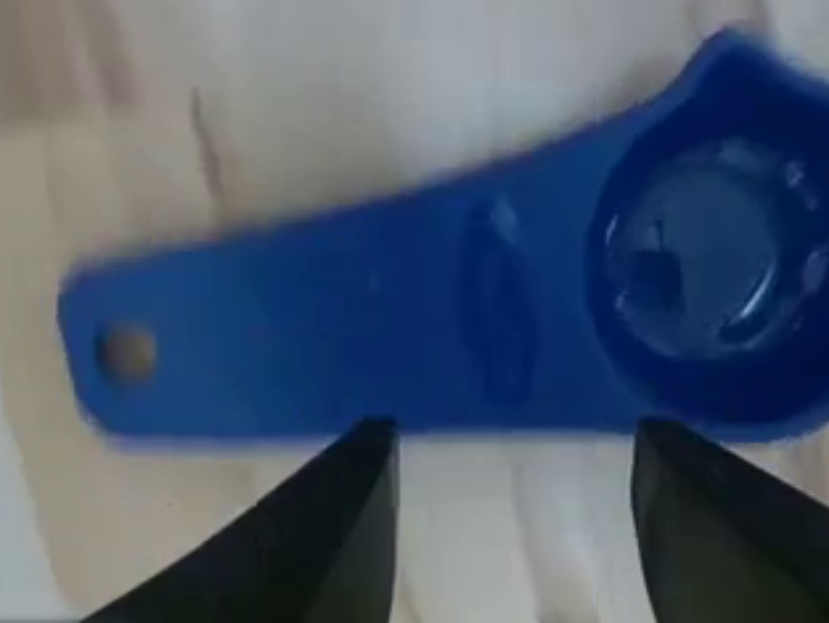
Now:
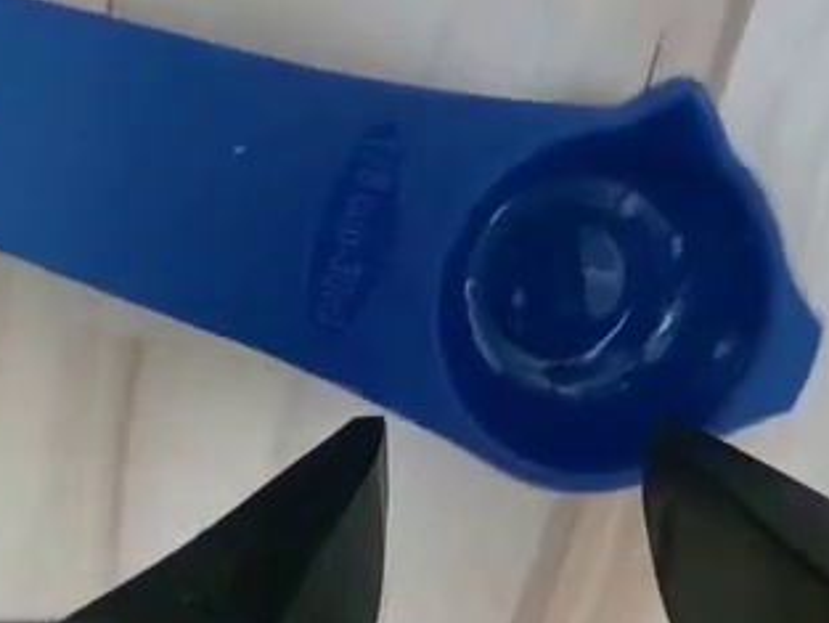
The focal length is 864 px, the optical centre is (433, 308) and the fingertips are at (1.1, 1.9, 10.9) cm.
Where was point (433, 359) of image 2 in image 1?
[607, 374]
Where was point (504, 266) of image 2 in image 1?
[647, 263]
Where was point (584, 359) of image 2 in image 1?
[744, 314]
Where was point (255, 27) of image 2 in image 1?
[341, 179]
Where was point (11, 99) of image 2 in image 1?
[186, 326]
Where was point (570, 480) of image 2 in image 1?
[793, 423]
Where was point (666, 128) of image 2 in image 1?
[727, 79]
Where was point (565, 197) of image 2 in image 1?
[669, 180]
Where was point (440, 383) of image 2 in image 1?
[622, 392]
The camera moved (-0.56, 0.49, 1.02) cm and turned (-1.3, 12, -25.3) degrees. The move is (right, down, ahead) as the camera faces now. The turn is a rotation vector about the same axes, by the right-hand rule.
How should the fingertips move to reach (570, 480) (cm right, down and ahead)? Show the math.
In image 1: (793, 423)
Lens distortion: small
With the camera's turn undone = (793, 423) rotated by (1.3, -12, 25.3) degrees = (527, 494)
Parallax in x = 527 − 570 = -43 px
Pixels from centre = 527 − 433 = 94 px
Depth = (focal length × move right − pixels from centre × move ahead) ÷ parallax = (864 × (-0.56) − 94 × 1.02) ÷ (-43) = (-483.84 − 95.88) ÷ (-43) = -579.72 ÷ (-43) = 13.5 cm
Right of the camera = (x − centre x) × depth ÷ focal length = (570 − 433) × 13.5 ÷ 864 = 2.1 cm
Down from the camera = (y − centre y) × depth ÷ focal length = (480 − 308) × 13.5 ÷ 864 = 2.7 cm
Offset = (right, down, depth) − fingertips = (2.1, 2.7, 13.5) − (1.1, 1.9, 10.9) = (1.0, 0.8, 2.6) cm
Is that point where the fingertips would close? no
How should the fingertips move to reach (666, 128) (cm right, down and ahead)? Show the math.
In image 1: (727, 79)
Lens distortion: small
With the camera's turn undone = (727, 79) rotated by (1.3, -12, 25.3) degrees = (611, 174)
Parallax in x = 611 − 666 = -55 px
Pixels from centre = 611 − 433 = 178 px
Depth = (focal length × move right − pixels from centre × move ahead) ÷ parallax = (864 × (-0.56) − 178 × 1.02) ÷ (-55) = (-483.84 − 181.56) ÷ (-55) = -665.4 ÷ (-55) = 12.1 cm
Right of the camera = (x − centre x) × depth ÷ focal length = (666 − 433) × 12.1 ÷ 864 = 3.3 cm
Down from the camera = (y − centre y) × depth ÷ focal length = (128 − 308) × 12.1 ÷ 864 = -2.5 cm
Offset = (right, down, depth) − fingertips = (3.3, -2.5, 12.1) − (1.1, 1.9, 10.9) = (2.2, -4.4, 1.2) cm
Is that point where the fingertips would close? no
